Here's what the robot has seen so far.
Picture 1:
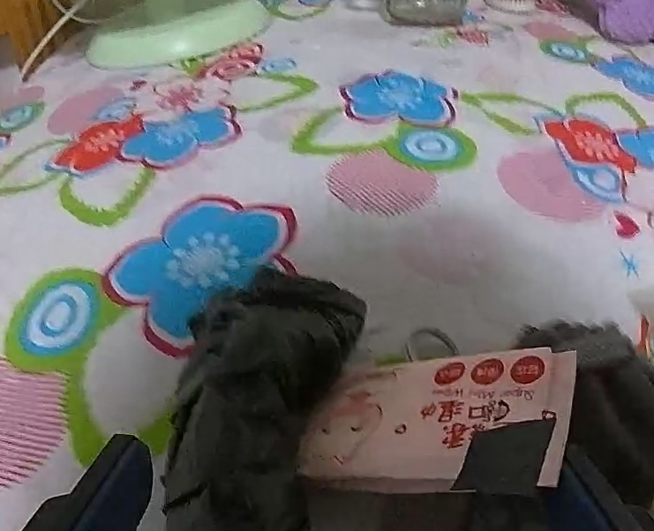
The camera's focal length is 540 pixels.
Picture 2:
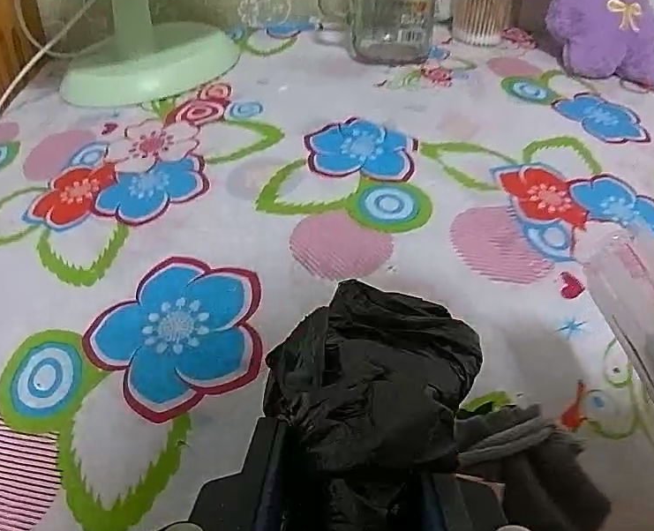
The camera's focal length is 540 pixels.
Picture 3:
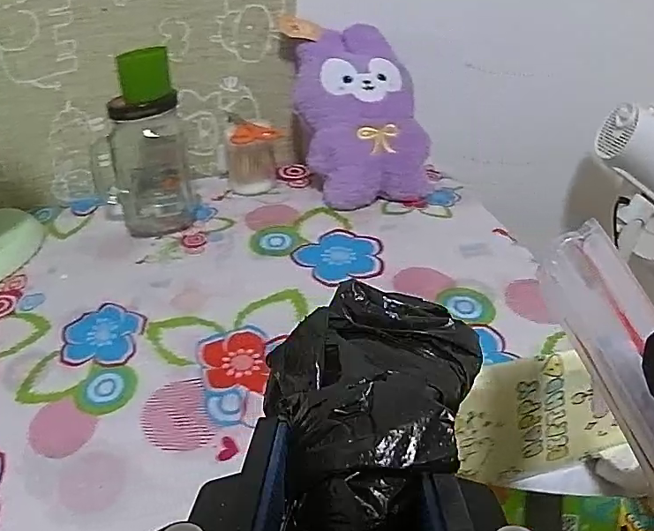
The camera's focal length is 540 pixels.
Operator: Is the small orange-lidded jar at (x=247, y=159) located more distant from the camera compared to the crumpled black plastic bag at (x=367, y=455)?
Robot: yes
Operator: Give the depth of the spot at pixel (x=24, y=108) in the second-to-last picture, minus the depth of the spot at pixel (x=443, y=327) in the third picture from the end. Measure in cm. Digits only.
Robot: 24.3
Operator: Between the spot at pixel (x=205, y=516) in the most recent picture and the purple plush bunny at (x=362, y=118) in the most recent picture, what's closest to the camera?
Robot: spot at pixel (x=205, y=516) in the most recent picture
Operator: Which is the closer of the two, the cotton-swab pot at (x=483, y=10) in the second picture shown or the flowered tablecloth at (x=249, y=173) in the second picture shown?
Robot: flowered tablecloth
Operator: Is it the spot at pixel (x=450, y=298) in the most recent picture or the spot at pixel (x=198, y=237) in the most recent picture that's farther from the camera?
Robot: spot at pixel (x=198, y=237) in the most recent picture
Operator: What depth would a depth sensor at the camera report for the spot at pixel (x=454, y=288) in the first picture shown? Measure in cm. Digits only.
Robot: 20.6
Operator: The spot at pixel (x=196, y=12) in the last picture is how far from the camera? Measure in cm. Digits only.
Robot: 56.6
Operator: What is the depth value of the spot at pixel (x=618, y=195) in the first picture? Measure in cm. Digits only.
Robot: 24.8
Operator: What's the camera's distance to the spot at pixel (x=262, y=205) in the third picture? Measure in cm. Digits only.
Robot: 59.0
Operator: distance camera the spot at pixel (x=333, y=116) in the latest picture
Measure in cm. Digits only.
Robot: 56.0
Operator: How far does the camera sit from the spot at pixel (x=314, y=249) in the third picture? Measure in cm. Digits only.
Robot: 50.6
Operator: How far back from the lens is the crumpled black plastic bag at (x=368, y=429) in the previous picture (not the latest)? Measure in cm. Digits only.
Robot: 9.7
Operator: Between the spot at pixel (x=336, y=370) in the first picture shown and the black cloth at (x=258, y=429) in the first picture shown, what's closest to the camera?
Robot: black cloth at (x=258, y=429) in the first picture shown
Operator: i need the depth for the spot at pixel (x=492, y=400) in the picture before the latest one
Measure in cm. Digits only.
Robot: 20.9
